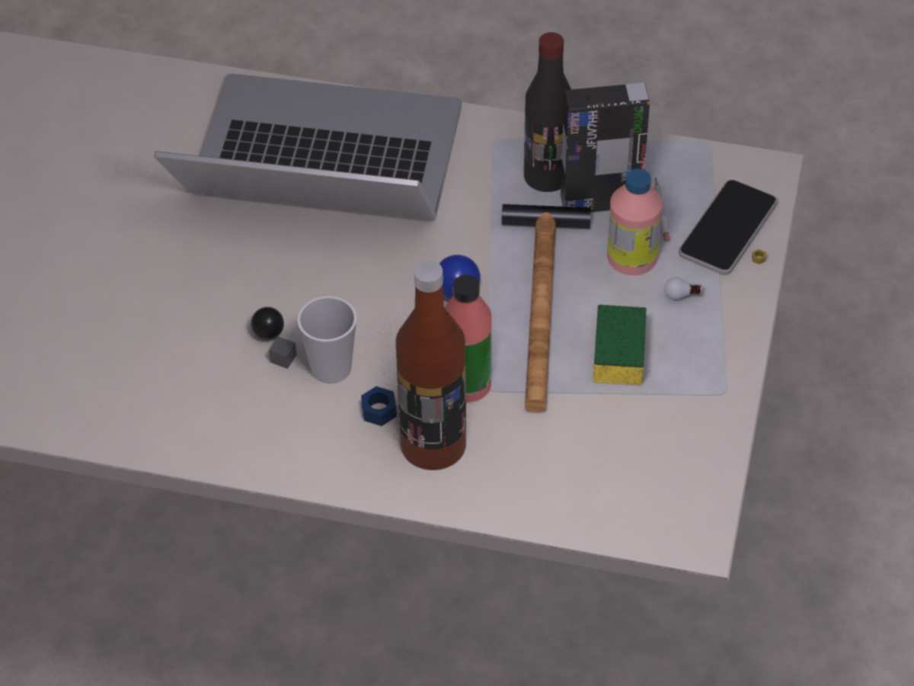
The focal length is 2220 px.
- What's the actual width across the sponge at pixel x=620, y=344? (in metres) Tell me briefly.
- Around 0.06 m, I'd say.
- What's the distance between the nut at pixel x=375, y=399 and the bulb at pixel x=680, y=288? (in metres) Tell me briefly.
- ~0.40 m
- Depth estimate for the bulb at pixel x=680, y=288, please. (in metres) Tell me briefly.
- Maybe 2.67 m.
